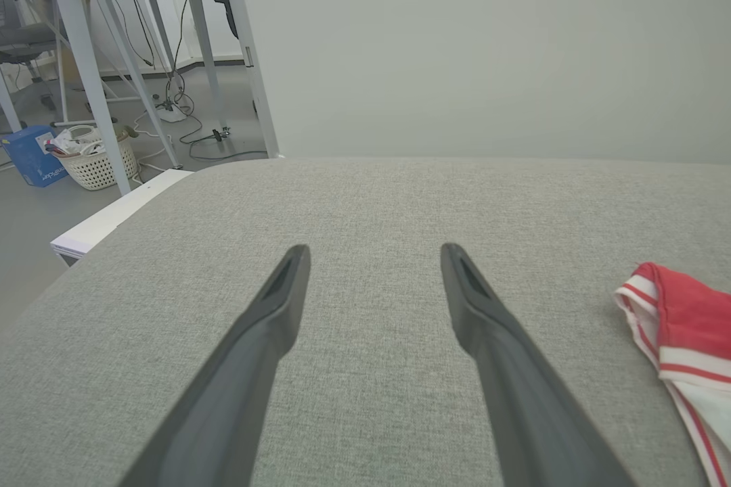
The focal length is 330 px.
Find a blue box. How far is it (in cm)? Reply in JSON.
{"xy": [31, 155], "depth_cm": 125.8}
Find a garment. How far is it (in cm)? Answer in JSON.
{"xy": [694, 325], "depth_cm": 16.5}
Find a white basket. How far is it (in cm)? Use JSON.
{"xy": [97, 161], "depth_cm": 118.4}
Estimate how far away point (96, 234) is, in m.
0.678
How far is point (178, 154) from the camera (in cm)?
145.9
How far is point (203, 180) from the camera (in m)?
0.421
